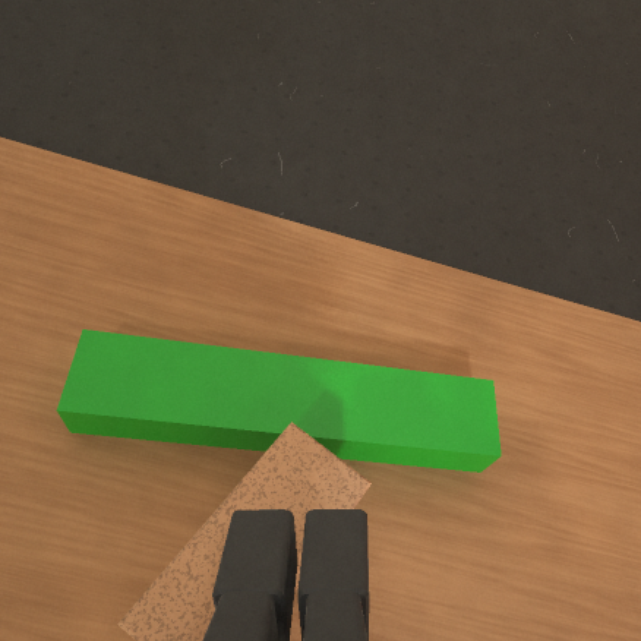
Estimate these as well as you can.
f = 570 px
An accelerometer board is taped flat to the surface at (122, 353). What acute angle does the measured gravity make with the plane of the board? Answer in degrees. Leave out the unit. 90
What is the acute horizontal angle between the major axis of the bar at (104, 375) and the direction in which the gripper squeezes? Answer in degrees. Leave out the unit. 2
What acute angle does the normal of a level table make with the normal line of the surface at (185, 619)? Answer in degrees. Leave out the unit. 0
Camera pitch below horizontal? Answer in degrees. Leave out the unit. 57
